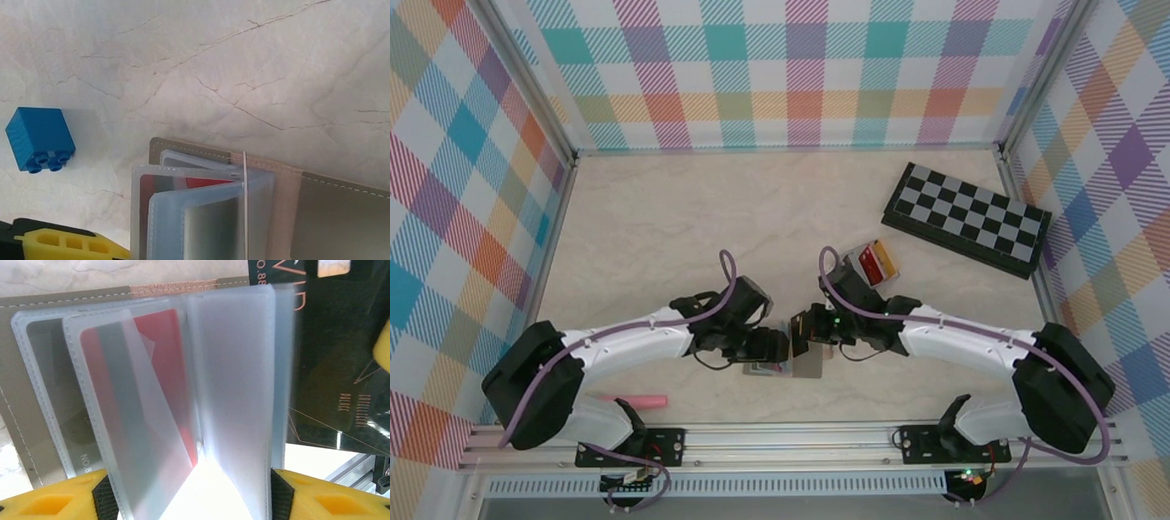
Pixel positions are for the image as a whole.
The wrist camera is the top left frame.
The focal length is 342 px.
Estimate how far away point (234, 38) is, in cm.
17.2
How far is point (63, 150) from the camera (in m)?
0.263
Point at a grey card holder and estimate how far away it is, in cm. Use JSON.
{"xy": [359, 243], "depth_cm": 14.3}
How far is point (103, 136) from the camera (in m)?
0.247
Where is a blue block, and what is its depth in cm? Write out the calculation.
Pixel: (40, 137)
Edge pixels: (29, 107), (51, 170)
Apparent size = √((51 − 29)² + (170 − 107)²) = 67 px
True size ≈ 5.0 cm
Depth = focal length × true size / apparent size = 342 × 5.0 / 67 = 25.5 cm
